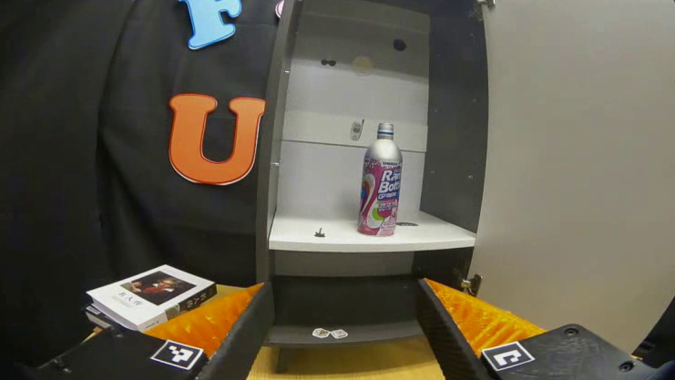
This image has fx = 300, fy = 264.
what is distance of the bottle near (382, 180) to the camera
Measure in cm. about 43.5 cm
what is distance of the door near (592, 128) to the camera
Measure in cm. about 22.4 cm
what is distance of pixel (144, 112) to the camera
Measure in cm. about 70.4 cm
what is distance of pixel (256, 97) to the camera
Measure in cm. about 78.7 cm
